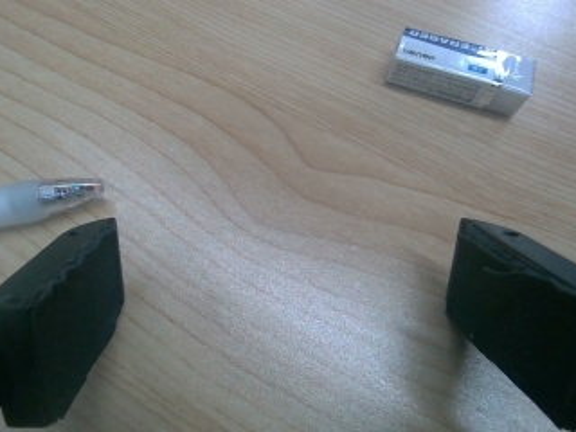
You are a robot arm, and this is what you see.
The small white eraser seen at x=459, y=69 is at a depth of 4.9 inches.
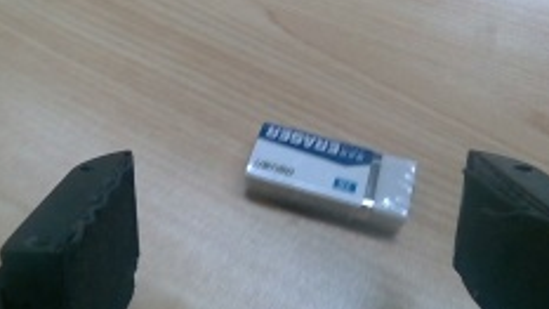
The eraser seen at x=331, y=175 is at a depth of 5.3 inches.
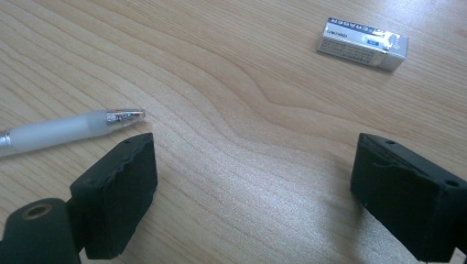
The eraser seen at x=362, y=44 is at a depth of 4.9 inches.
